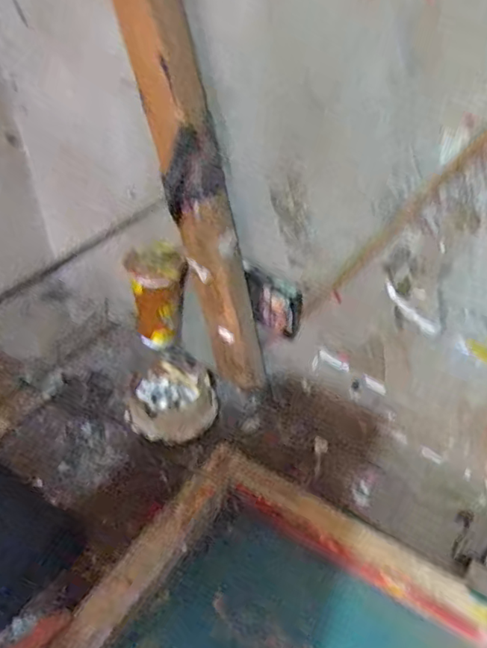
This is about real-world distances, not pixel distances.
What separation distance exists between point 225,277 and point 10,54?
1.181 ft

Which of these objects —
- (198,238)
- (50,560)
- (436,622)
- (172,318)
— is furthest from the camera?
(172,318)

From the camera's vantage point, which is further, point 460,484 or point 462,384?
point 460,484

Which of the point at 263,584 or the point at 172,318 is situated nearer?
the point at 263,584

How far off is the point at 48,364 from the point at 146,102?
0.332m

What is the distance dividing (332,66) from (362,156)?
6.8 cm

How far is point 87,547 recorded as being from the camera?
1.702ft

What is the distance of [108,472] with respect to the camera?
58.7cm

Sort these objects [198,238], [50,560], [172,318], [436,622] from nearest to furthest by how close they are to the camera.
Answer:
1. [436,622]
2. [50,560]
3. [198,238]
4. [172,318]

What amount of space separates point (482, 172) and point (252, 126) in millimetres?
203

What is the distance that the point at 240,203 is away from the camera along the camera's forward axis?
587mm

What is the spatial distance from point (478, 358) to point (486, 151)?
173 millimetres

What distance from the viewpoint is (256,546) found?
51.1 cm

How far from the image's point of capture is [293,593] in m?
0.486

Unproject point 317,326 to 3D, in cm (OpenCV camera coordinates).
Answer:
(7.6, 0.4, 61.4)

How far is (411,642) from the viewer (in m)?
0.450

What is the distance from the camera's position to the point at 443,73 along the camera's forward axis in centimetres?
40.9

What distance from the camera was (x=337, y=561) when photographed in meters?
0.497

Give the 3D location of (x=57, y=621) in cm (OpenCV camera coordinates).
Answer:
(-14.1, 22.5, 43.6)

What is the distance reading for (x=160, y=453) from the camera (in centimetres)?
59.7

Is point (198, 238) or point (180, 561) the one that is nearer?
point (180, 561)

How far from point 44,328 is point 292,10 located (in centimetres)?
58.5

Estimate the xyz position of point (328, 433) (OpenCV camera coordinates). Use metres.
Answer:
(0.092, 0.119, 0.639)
